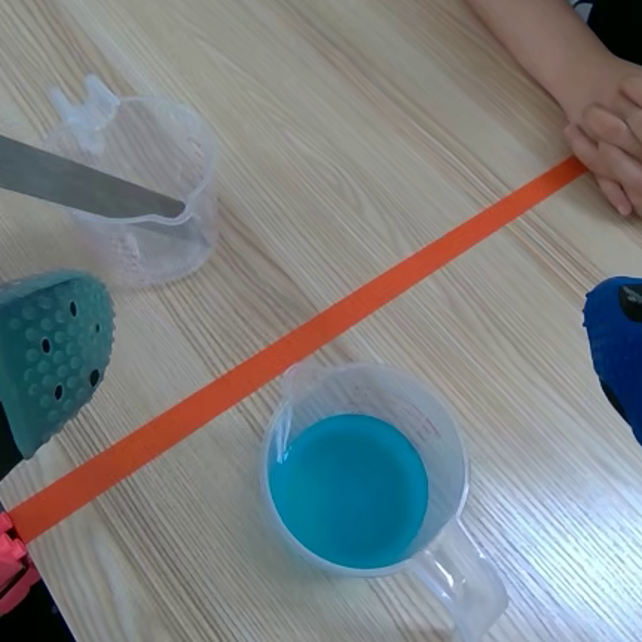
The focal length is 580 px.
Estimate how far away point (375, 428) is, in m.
0.316
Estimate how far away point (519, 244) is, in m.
0.448
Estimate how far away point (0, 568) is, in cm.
27.0
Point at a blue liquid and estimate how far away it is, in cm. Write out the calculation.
Location: (349, 485)
Endpoints: (285, 456), (421, 523)
Apparent span = √((421 − 285)² + (523 − 456)²) = 152 px
Real span ≈ 8.0 cm
Depth = focal length × real span / apparent span = 580 × 8.0 / 152 = 30.5 cm
